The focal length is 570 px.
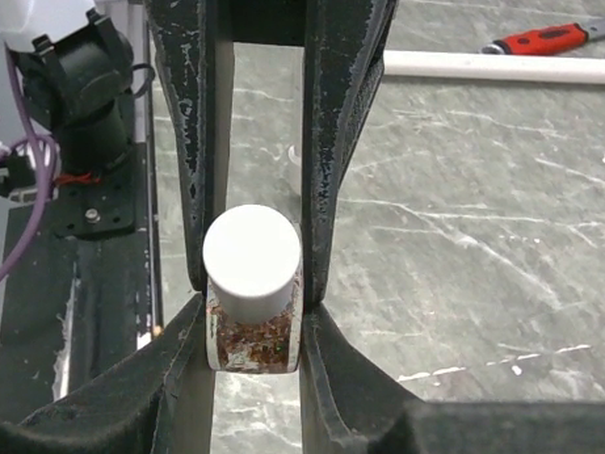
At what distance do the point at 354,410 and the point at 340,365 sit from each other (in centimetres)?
1.9

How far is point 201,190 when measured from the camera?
12.4 centimetres

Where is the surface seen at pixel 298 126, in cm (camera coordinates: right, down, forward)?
(-0.5, -9.9, 56.7)

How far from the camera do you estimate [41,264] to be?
47.3 centimetres

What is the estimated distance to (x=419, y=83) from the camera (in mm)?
635

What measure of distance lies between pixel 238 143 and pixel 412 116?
7.26 inches

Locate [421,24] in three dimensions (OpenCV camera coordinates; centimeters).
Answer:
(14.6, -24.9, 70.9)

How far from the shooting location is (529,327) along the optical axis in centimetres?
44.4

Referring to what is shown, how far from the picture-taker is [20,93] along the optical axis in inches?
18.18

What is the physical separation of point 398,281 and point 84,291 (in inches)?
10.14

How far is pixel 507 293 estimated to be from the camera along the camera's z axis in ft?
1.52

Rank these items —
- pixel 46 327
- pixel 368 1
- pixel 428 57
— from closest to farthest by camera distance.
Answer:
pixel 368 1, pixel 46 327, pixel 428 57

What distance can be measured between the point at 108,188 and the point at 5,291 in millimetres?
128

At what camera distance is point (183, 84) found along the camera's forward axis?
0.385 feet

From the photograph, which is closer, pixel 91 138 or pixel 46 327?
pixel 46 327

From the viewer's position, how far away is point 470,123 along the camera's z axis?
593 mm

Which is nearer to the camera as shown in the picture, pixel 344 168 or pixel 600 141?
pixel 344 168

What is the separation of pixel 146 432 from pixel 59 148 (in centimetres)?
49.9

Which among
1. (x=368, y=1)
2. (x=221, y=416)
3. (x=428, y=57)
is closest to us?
(x=368, y=1)

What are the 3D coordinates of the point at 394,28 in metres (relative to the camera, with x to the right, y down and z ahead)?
(0.111, -0.243, 0.703)

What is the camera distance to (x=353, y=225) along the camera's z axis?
20.03 inches

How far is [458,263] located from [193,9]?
407 millimetres

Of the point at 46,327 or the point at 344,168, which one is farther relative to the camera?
the point at 46,327
